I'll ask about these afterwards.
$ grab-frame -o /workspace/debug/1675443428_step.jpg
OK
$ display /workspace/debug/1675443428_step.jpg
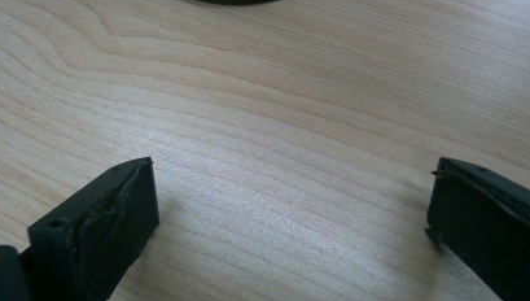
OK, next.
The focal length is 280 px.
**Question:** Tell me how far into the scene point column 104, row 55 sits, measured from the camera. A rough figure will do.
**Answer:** 5 in.

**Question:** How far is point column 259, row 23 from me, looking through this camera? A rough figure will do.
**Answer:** 5 in.

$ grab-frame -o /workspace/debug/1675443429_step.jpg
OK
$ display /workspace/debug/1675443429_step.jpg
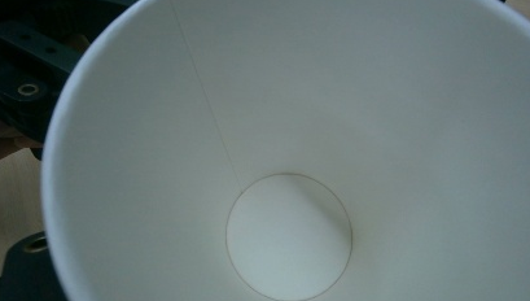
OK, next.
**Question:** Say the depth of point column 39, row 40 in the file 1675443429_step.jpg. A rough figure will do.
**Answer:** 4 in.

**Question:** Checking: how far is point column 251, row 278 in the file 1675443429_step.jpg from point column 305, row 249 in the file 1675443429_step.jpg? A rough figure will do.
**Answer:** 1 in.

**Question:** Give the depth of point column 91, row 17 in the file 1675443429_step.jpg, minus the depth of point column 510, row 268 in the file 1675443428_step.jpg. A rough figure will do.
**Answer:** 3 in.

